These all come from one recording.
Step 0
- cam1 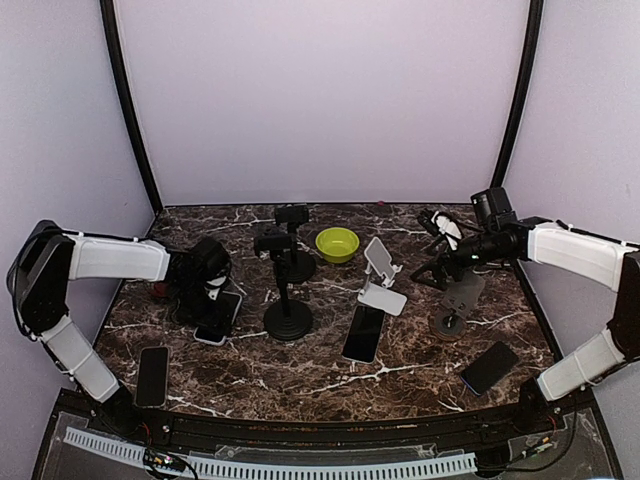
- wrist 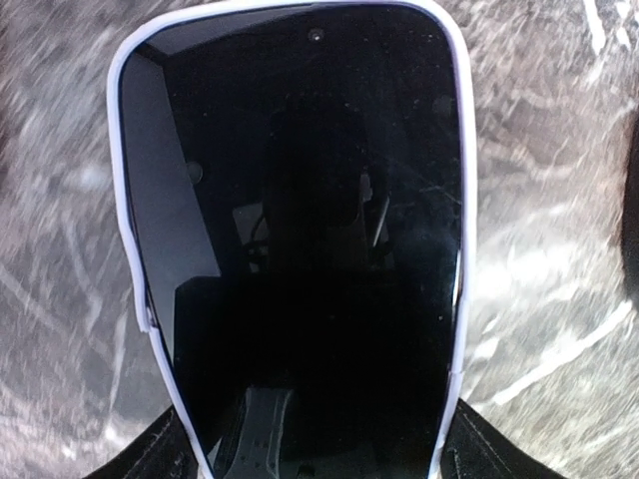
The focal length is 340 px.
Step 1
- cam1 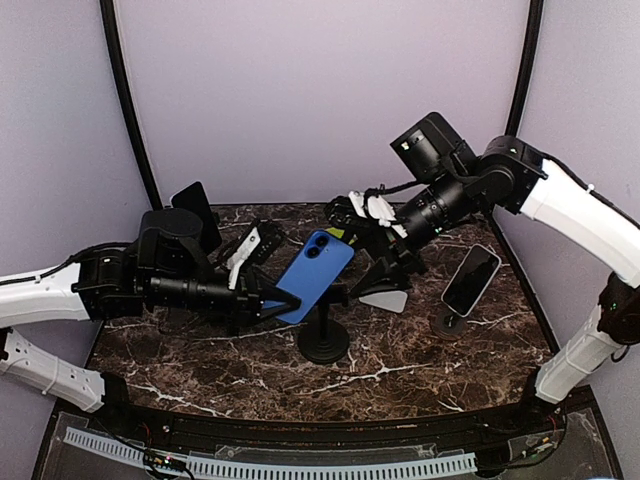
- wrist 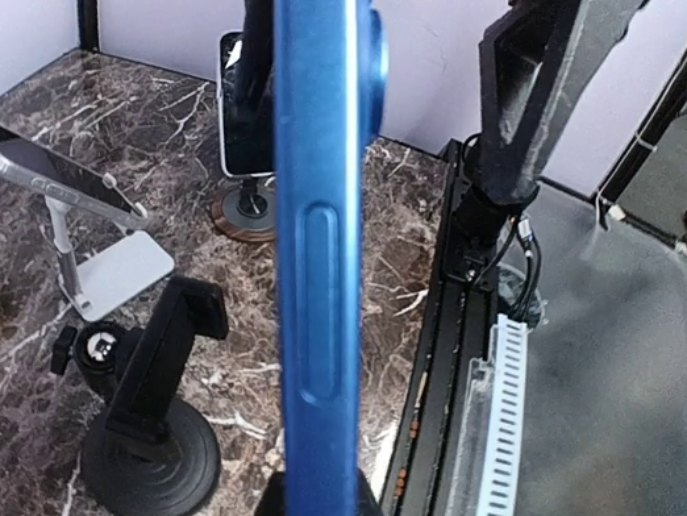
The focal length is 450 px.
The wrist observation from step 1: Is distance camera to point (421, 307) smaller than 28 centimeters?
Nope.

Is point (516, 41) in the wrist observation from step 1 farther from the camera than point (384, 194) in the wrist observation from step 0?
Yep.

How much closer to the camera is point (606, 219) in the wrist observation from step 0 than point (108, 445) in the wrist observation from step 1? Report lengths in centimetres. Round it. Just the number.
22

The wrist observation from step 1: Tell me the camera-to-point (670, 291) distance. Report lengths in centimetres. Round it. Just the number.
63

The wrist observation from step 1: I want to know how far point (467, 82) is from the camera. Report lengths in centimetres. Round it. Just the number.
65

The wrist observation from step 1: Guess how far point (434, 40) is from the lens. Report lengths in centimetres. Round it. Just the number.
62

